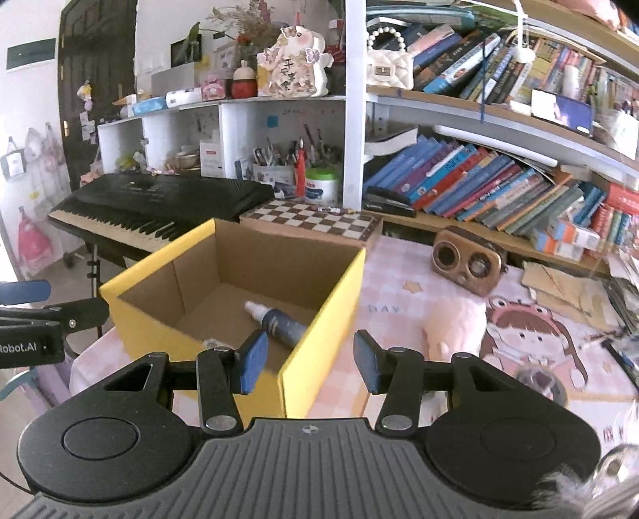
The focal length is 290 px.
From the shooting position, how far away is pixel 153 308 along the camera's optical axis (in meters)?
0.357

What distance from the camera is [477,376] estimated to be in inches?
2.74

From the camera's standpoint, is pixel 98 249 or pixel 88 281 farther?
pixel 88 281

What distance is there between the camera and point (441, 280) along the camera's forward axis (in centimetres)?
50.8

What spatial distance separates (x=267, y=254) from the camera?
16.56 inches

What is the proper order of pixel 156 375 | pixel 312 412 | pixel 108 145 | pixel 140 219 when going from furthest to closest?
pixel 108 145, pixel 140 219, pixel 312 412, pixel 156 375

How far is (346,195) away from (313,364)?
0.481 m

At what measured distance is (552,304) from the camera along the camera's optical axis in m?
0.421

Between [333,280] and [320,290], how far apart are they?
2.9 centimetres

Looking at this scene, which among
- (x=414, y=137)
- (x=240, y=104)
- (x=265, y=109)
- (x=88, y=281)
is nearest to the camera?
(x=414, y=137)

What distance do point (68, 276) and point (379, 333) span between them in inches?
94.77

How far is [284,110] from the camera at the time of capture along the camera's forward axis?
3.020 ft

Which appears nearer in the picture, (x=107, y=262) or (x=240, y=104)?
(x=240, y=104)

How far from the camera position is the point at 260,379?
0.201 metres

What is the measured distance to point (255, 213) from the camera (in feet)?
2.132

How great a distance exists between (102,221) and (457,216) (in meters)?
0.978

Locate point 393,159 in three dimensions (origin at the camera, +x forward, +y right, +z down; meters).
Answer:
(0.664, 0.204, -0.252)

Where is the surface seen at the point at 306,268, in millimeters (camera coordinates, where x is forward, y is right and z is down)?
(401, -2, 4)

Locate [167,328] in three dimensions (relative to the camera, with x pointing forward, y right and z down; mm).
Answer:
(229, -119, 54)

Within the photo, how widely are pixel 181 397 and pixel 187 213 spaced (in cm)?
50.9

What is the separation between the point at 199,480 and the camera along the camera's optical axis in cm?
3.8

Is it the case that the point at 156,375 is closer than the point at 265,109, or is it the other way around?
the point at 156,375

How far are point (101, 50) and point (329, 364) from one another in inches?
80.06
